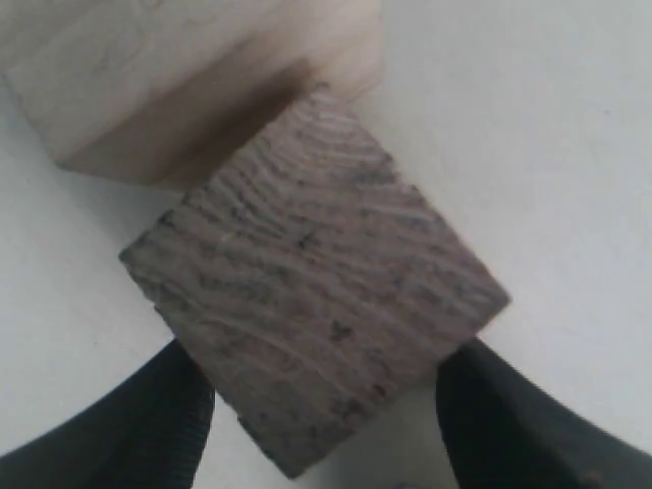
If a line-scan sensor read this frame column by column starting from the left edge, which would it capture first, the dark-grained cube near 317,295 or the paler cube near 174,71? The paler cube
Is less or more of the paler cube near 174,71 found on the photo's right half than on its left half? Less
